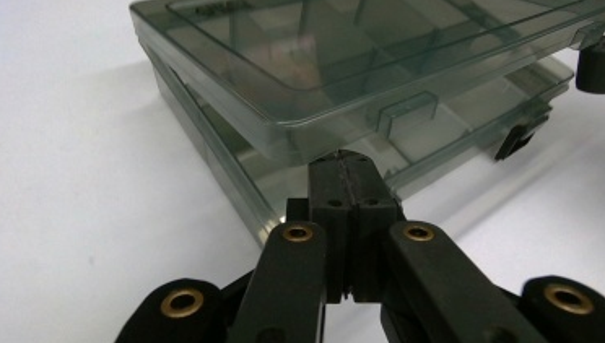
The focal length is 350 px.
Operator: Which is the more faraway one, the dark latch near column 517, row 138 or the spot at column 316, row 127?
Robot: The dark latch near column 517, row 138.
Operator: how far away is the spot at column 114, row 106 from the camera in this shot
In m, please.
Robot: 0.189 m.
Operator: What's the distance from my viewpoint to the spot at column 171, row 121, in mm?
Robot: 188 mm.
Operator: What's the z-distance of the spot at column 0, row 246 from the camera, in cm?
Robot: 13.9 cm.
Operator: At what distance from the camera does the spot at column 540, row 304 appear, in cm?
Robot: 5.5 cm.
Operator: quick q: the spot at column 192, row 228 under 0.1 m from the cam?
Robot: No.
